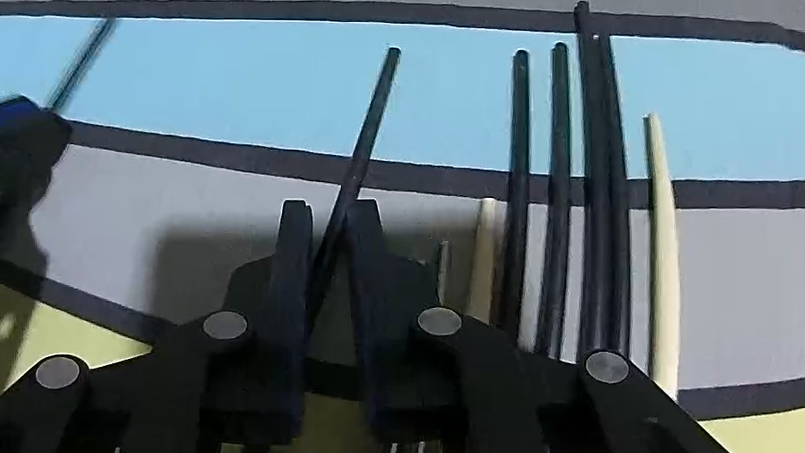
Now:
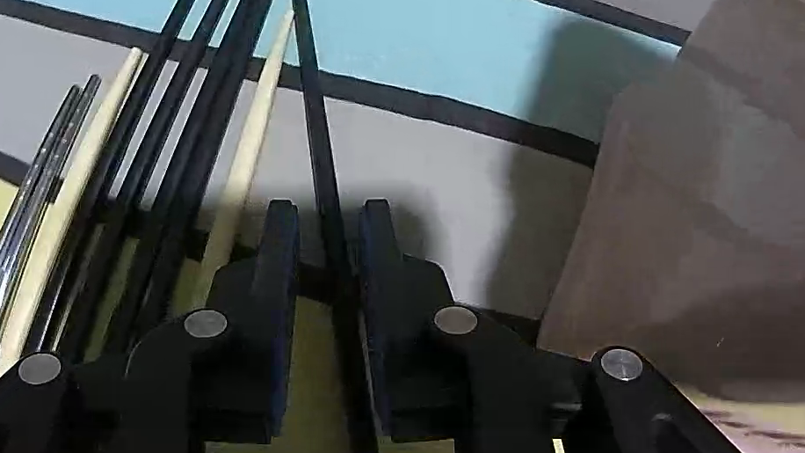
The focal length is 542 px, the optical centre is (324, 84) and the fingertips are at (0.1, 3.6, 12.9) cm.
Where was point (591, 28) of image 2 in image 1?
out of view
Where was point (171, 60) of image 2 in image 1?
[535, 203]
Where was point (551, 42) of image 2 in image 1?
out of view
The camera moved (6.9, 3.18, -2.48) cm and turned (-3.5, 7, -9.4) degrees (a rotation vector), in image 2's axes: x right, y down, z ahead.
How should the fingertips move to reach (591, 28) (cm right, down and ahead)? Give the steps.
Match in image 1: out of view, so can't triangulate
Depth ≈ 14.2 cm
Right of the camera ≈ 7.7 cm
Down from the camera ≈ -1.6 cm
Offset = (right, down, depth) - fingertips = (7.7, -1.6, 14.2) - (0.1, 3.6, 12.9) = (7.6, -5.2, 1.3) cm
Would closing now pinch that exact spot? no
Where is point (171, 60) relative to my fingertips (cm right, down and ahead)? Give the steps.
Match in image 1: (535, 203)
Lens distortion: significant, but it mostly cancels in the depth
With the camera's turn undone = (535, 203) rotated by (3.5, -7, 9.4) degrees = (442, 191)
Disparity in x = 442 - 171 = 271 px
Pixels from centre = 442 - 324 = 118 px
Depth = (focal length × move right - pixels from centre × move ahead) / disparity = (542 × 6.9 - 118 × (-2.48)) / 271 = (3739.8 - (-292.64)) / 271 = 4032.44 / 271 = 14.9 cm
Right of the camera = (x - centre x) × depth / focal length = (171 - 324) × 14.9 / 542 = -4.2 cm
Down from the camera = (y - centre y) × depth / focal length = (60 - 84) × 14.9 / 542 = -0.7 cm
Offset = (right, down, depth) - fingertips = (-4.2, -0.7, 14.9) - (0.1, 3.6, 12.9) = (-4.3, -4.3, 2.0) cm
Would closing now pinch that exact spot? no
